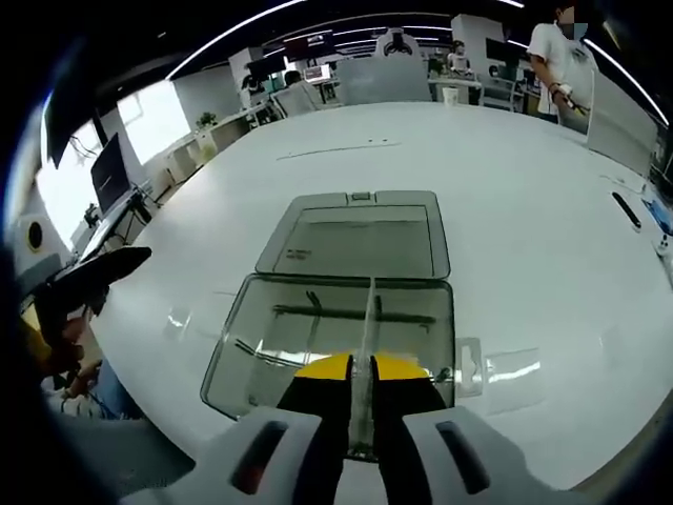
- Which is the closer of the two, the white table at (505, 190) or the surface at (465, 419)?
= surface at (465, 419)
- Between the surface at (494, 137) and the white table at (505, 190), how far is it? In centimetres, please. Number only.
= 29.3
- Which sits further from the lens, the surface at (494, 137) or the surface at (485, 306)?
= surface at (494, 137)
